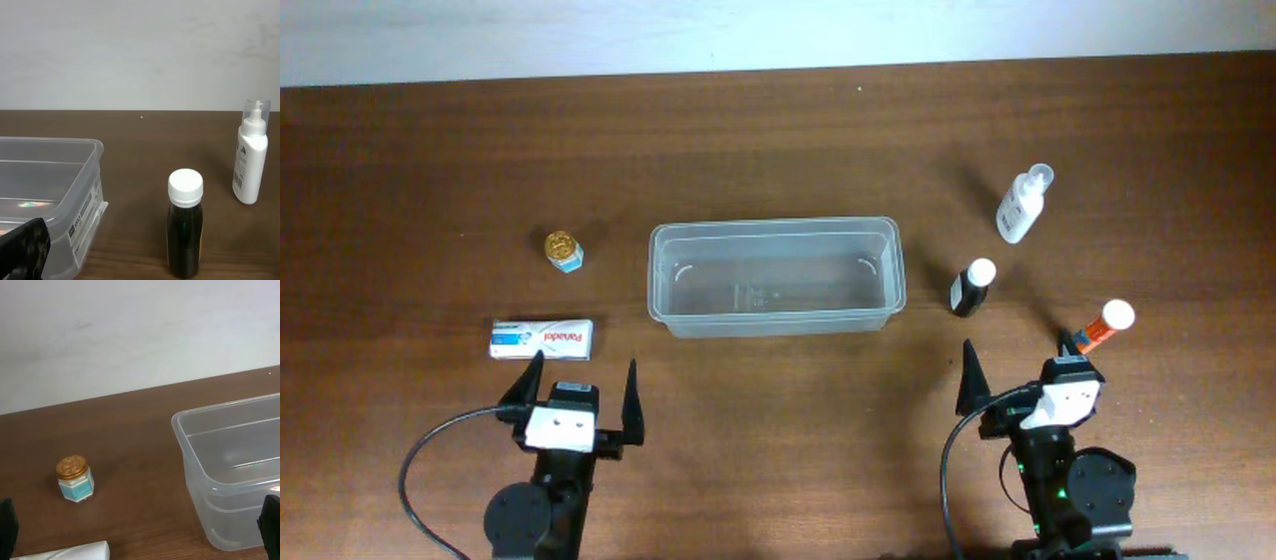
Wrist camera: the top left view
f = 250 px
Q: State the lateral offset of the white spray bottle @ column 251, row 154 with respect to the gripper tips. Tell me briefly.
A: 0.10 m to the right, approximately.
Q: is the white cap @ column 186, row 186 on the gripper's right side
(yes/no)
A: yes
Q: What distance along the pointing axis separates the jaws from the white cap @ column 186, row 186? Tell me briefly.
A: Looks like 0.10 m.
